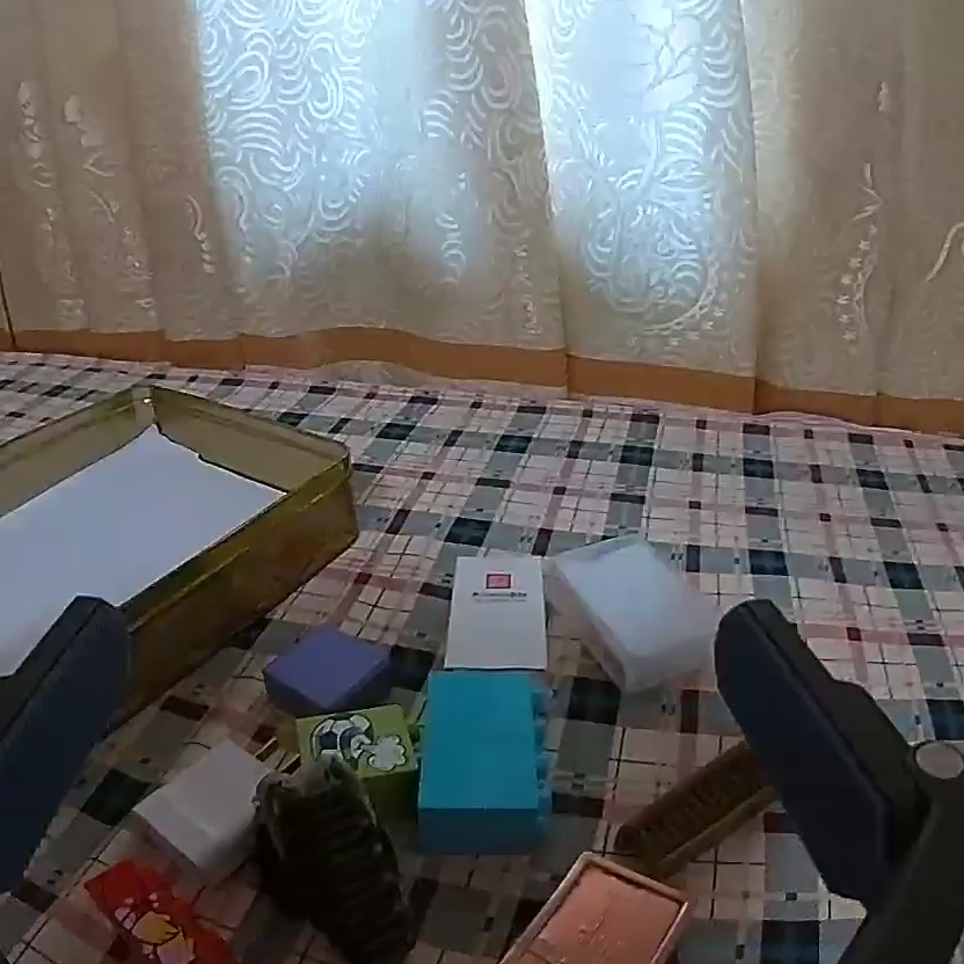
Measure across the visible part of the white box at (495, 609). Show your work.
True span ≈ 4.0 cm
Endpoints: (450, 609), (546, 611)
Apparent span = √((546 - 450)² + (611 - 609)²) = 96 px
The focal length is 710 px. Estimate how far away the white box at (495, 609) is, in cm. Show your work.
Depth = focal length × true span / apparent span = 710 × 4.0 / 96 = 29.6 cm
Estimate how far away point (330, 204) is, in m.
0.562
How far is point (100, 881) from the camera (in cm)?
16.2
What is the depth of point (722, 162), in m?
0.424
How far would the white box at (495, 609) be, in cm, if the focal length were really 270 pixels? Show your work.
Depth = focal length × true span / apparent span = 270 × 4.0 / 96 = 11.2 cm
